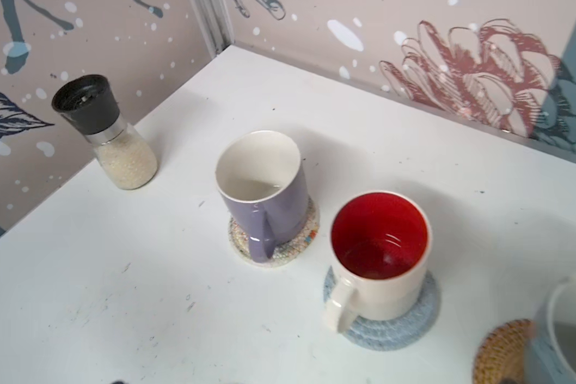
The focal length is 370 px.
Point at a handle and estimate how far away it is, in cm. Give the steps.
Position in the image: (341, 314)
Opposite edges: (330, 329), (353, 285)
Apparent size = sqrt((353 - 330)**2 + (329 - 285)**2) = 50 px
Real size ~ 3.8 cm
Distance from the camera = focal length * real size / apparent size = 370 * 3.8 / 50 = 28.1 cm
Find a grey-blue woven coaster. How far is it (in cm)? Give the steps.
Position in the image: (377, 335)
Opposite edges: (360, 345), (439, 295)
Apparent size = sqrt((439 - 360)**2 + (345 - 295)**2) = 93 px
Real size ~ 8.8 cm
Distance from the camera = focal length * real size / apparent size = 370 * 8.8 / 93 = 35.0 cm
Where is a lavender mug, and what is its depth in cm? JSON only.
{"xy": [268, 174], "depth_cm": 41.2}
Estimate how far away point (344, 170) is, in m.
0.460
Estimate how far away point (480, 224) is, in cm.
39.2
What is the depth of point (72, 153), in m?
0.578
